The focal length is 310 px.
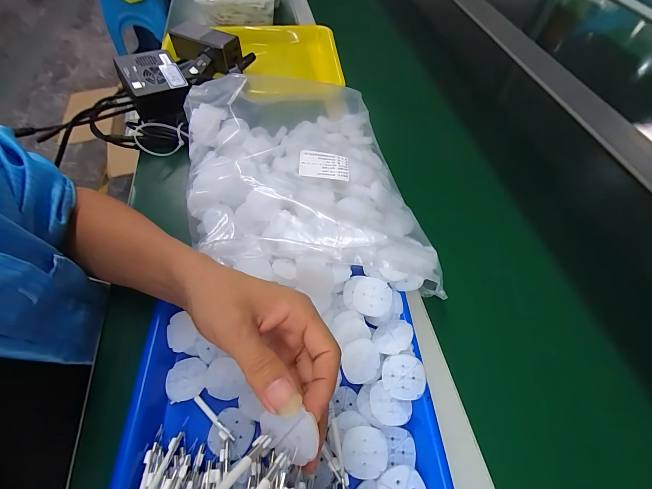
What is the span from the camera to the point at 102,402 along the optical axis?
30.4 cm

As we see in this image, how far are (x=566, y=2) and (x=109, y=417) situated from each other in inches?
81.50

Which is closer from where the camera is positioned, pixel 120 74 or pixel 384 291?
pixel 384 291

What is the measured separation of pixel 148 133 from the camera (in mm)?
450

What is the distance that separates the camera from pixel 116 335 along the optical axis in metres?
0.32

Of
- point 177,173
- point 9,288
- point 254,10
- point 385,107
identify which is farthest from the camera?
point 385,107

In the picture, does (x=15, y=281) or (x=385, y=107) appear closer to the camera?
(x=15, y=281)

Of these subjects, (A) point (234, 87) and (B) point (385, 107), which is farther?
(B) point (385, 107)

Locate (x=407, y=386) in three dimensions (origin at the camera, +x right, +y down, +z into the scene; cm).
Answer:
(6.8, 12.0, 25.8)

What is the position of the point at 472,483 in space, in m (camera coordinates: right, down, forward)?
(0.122, 0.199, 0.255)

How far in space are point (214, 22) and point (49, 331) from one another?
726mm

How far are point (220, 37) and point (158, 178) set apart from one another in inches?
12.50

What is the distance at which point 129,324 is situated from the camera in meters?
0.32

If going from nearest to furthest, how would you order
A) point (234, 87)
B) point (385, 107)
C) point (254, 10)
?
point (234, 87)
point (254, 10)
point (385, 107)

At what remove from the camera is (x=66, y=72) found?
1931 millimetres

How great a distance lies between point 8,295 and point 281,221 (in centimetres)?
20.2

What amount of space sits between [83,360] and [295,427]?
9.43 inches

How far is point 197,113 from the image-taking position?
1.347ft

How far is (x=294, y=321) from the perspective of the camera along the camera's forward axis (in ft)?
0.68

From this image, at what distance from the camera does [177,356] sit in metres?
0.29

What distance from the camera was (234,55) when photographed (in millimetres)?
570

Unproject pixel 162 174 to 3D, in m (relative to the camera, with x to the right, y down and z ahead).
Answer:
(-0.246, -0.106, 0.462)

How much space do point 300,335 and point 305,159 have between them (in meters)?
0.23
